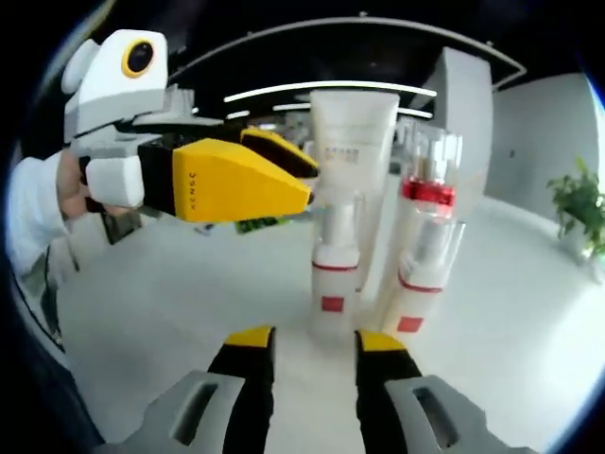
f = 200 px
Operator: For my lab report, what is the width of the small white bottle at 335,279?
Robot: approx. 27 millimeters
